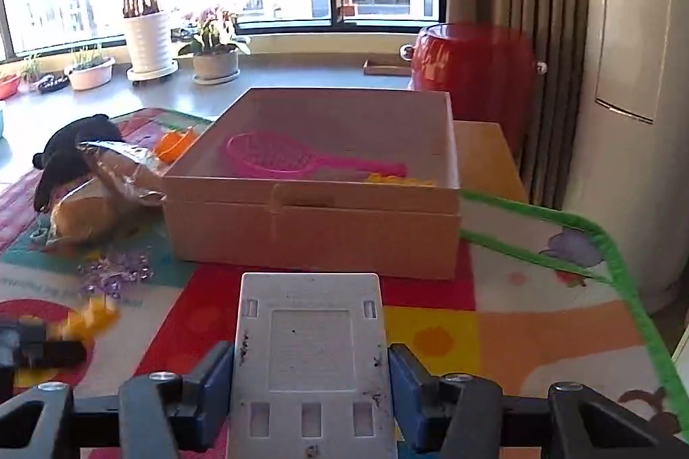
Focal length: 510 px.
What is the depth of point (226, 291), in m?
0.338
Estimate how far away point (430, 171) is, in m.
0.456
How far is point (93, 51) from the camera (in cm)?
308.0
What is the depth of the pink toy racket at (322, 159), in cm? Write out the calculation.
True span ≈ 16.2 cm
Edges: (226, 152), (405, 166)
Span in pixels = sqrt((405 - 226)^2 + (166 - 152)^2) = 180 px
Depth = focal length * true span / span in pixels = 510 * 16.2 / 180 = 45.9 cm
